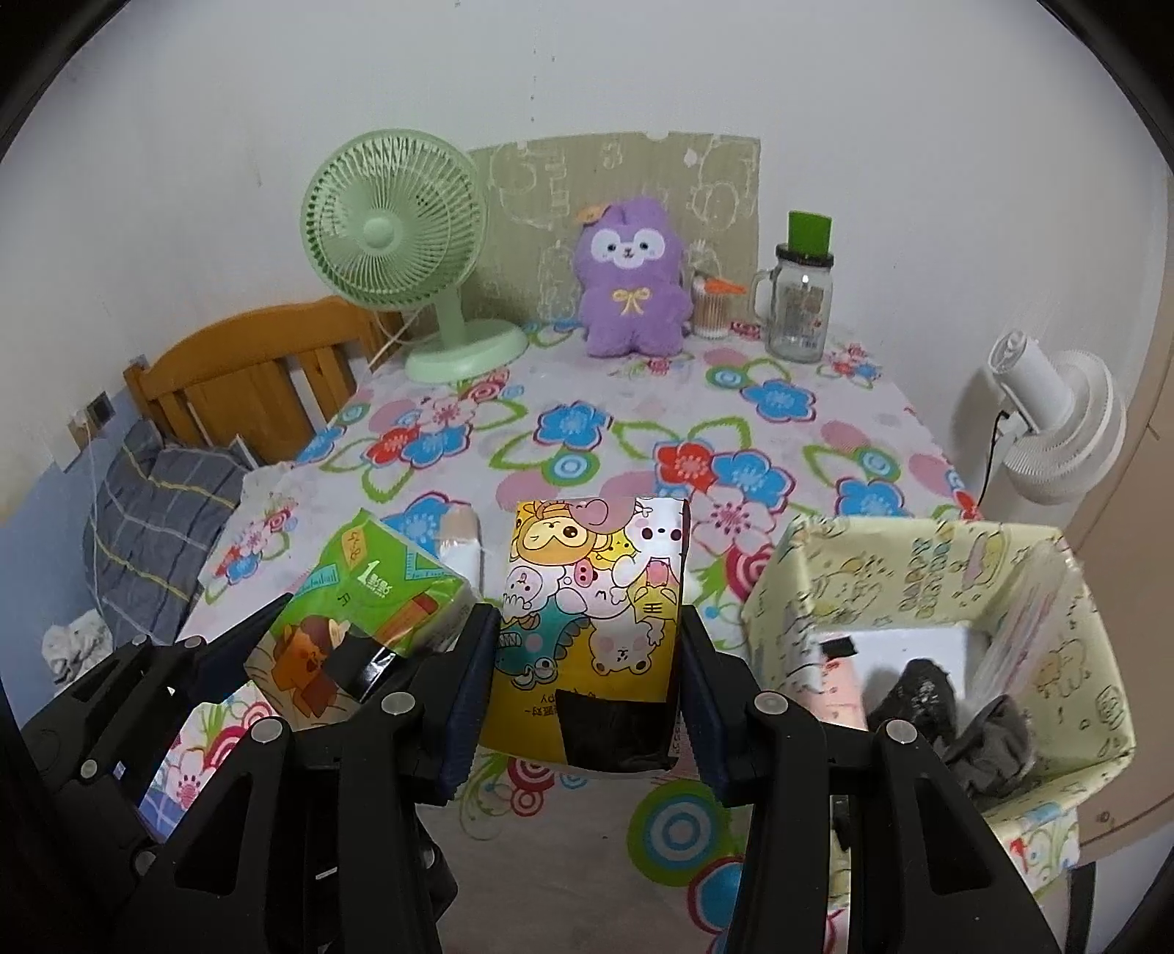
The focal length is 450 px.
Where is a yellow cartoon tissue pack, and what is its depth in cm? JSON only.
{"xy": [594, 600], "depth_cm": 11.0}
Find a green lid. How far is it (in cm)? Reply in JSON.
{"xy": [810, 232], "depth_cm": 39.3}
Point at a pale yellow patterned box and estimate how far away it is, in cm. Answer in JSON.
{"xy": [933, 581], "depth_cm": 18.9}
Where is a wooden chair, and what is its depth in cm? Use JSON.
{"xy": [249, 381], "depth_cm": 73.2}
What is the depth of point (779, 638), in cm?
17.2
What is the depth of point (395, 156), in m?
0.314
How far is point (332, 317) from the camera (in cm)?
62.7
